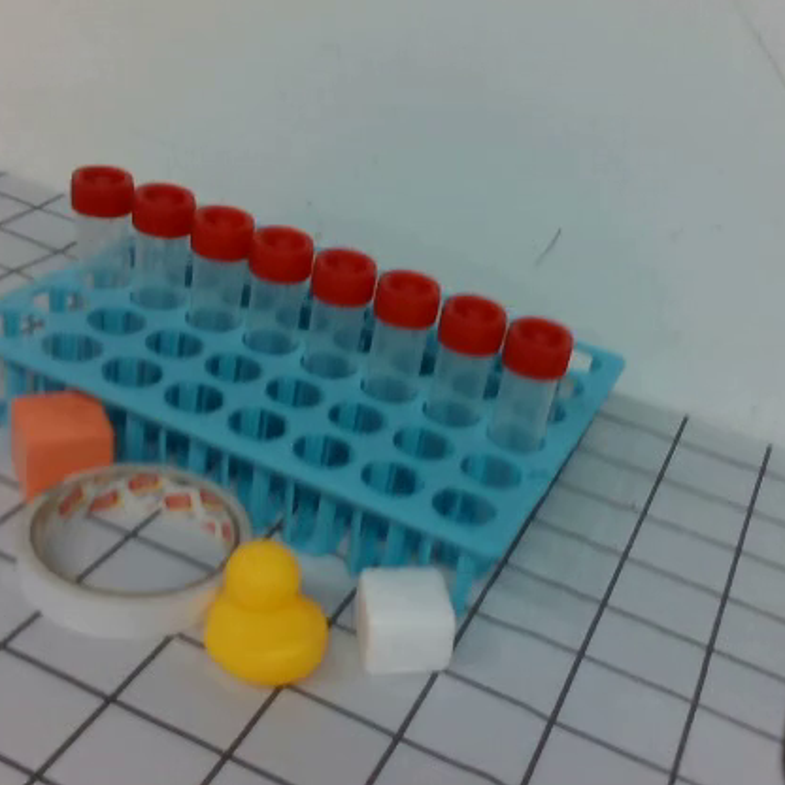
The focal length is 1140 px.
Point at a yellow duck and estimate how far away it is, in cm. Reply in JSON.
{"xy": [265, 633], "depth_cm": 40.1}
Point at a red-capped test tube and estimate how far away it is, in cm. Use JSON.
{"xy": [536, 350], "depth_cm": 44.6}
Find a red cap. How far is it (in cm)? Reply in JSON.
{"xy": [100, 189], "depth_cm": 49.5}
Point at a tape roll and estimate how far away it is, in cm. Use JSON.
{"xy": [89, 610], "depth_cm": 41.1}
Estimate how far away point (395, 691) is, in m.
0.416
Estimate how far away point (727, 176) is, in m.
0.559
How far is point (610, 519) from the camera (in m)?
0.531
